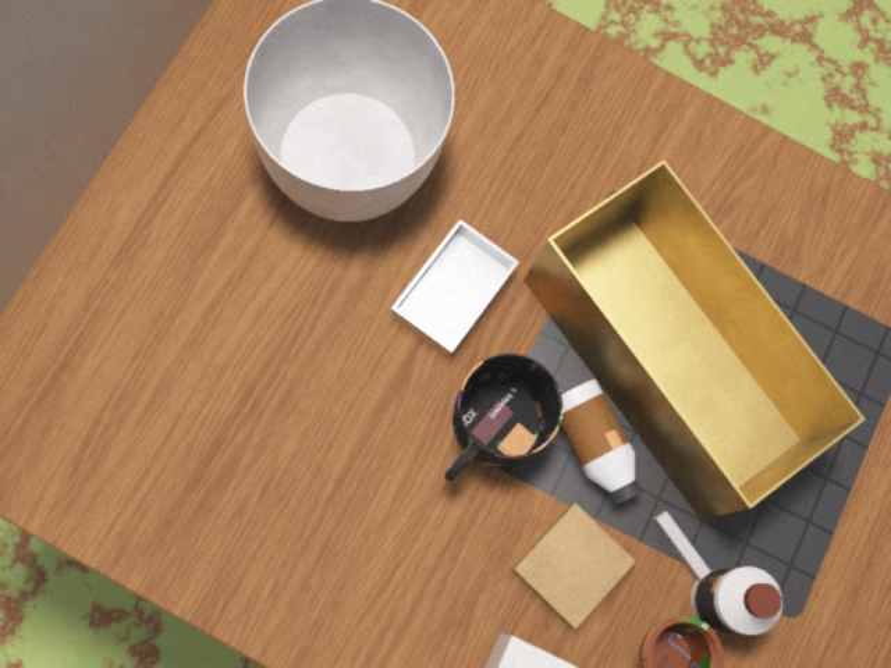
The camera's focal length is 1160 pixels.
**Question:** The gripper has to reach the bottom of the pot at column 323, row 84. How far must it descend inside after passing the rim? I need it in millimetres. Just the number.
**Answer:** 154

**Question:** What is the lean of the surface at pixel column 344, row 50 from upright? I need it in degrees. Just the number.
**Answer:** 10

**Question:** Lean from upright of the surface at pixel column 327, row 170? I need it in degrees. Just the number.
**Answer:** 90

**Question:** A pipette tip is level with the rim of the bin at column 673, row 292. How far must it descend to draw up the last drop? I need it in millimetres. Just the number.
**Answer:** 138

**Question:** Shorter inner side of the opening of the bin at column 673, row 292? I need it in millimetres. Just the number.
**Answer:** 131

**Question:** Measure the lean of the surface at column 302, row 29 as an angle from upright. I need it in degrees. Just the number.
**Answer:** 2

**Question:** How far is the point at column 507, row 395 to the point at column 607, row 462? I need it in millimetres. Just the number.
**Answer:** 120

